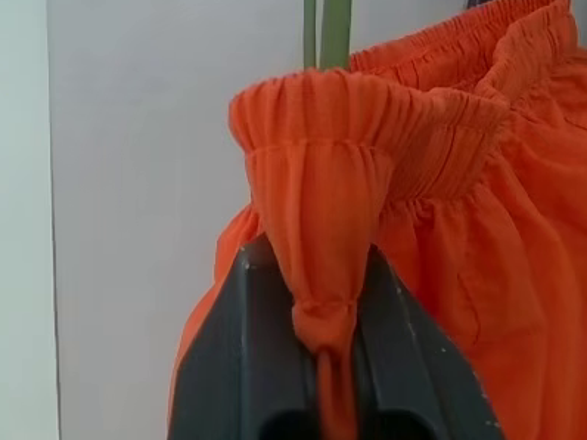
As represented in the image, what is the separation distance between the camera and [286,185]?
70mm

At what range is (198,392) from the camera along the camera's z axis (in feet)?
0.198

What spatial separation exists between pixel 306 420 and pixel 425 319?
0.019m

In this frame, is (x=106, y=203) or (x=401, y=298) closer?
(x=401, y=298)

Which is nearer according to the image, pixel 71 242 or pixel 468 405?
pixel 468 405

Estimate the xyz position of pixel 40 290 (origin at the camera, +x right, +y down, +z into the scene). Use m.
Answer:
(-0.147, 0.040, 0.325)

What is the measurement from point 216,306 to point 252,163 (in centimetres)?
1.9

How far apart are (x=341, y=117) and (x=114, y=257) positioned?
0.886ft

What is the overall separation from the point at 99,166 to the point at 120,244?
0.057 m

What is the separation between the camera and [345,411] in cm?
6.5

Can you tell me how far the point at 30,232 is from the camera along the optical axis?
13.48 inches

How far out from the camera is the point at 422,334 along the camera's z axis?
6.7cm

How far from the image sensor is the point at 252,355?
63 millimetres

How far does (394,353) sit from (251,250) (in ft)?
0.073

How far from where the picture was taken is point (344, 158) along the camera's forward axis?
0.070 meters

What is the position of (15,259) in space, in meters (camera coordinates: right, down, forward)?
(-0.169, 0.024, 0.339)

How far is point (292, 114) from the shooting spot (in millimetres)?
70

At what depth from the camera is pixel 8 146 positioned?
0.376 meters

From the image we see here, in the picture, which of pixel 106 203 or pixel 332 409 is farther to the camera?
pixel 106 203

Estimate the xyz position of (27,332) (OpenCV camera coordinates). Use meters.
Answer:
(-0.151, 0.064, 0.317)

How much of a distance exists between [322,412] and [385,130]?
0.113 ft
